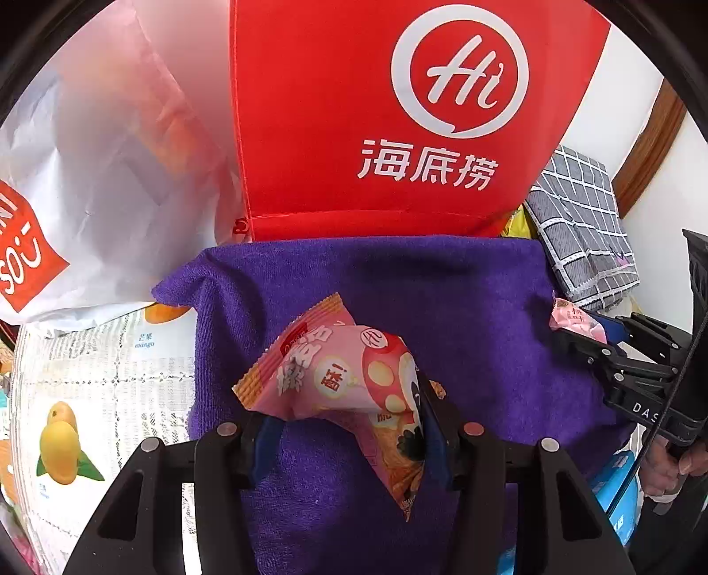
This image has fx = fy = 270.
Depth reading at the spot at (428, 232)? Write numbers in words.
twenty centimetres

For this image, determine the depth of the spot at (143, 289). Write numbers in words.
fourteen centimetres

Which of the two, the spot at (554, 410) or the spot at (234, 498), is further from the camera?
the spot at (554, 410)

